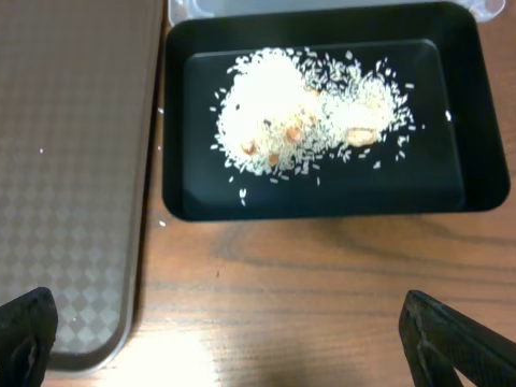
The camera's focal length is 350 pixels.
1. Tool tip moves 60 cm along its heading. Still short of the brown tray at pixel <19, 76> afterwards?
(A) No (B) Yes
A
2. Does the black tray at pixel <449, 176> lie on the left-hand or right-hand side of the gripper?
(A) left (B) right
B
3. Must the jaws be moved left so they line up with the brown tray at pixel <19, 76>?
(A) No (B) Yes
B
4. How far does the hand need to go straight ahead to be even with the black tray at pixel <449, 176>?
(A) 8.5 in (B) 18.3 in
A
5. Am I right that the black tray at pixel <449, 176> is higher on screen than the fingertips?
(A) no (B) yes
B
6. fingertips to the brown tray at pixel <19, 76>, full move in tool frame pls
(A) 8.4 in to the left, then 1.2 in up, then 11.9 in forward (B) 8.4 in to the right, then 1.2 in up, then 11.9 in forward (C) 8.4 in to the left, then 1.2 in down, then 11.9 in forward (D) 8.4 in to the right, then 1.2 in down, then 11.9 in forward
A
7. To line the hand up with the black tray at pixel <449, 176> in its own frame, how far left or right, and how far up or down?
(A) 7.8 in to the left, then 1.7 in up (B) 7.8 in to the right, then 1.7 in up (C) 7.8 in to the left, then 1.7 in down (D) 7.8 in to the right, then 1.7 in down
D
